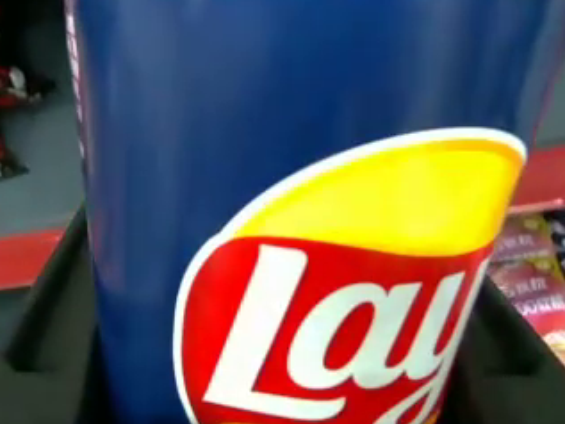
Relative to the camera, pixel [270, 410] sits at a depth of 0.08 m.
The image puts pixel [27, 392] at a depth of 0.08 m.
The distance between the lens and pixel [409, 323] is 0.07 m.
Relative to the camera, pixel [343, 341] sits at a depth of 0.07 m.
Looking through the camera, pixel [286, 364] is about 0.07 m away.
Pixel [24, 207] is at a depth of 0.41 m.
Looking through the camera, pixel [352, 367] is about 0.07 m away.
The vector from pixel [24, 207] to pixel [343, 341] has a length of 0.39 m.
